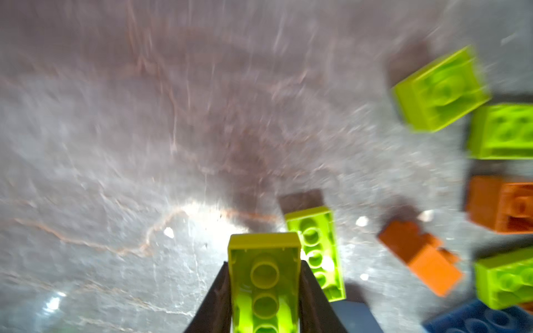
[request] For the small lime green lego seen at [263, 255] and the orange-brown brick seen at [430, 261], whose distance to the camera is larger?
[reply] The orange-brown brick
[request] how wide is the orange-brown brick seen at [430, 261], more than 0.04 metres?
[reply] No
